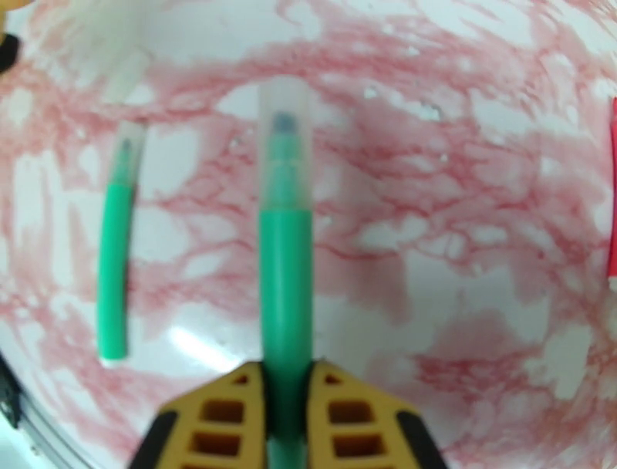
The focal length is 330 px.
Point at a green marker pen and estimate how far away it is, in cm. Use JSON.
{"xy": [285, 204], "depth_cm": 8.2}
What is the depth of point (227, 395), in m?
0.069
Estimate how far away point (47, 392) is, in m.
0.159
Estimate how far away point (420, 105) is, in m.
0.136
